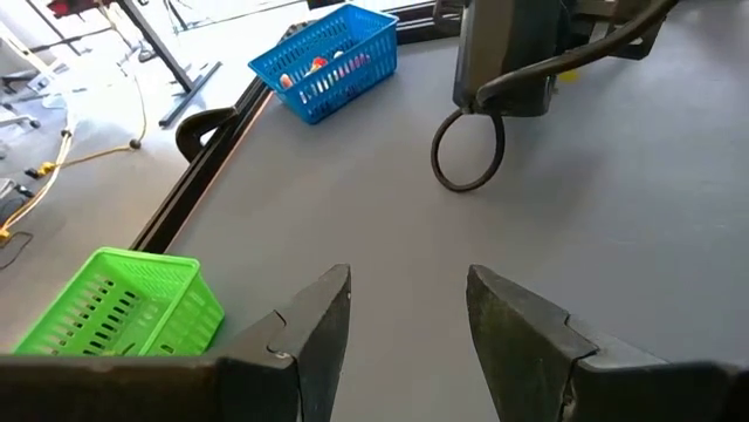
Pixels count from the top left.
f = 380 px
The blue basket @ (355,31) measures 15 centimeters across.
